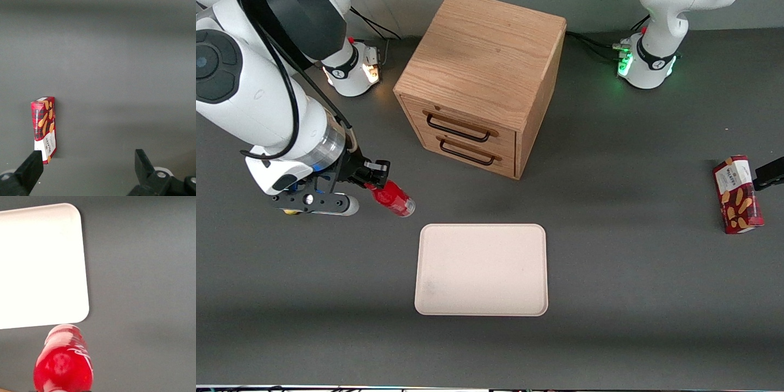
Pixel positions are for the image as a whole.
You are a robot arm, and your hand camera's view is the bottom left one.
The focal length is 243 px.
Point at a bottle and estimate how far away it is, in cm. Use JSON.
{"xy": [62, 370], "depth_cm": 17.8}
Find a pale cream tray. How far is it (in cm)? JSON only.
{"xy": [6, 265], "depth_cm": 56.3}
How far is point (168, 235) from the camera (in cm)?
53.2
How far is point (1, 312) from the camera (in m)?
0.59
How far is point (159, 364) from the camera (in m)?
0.60
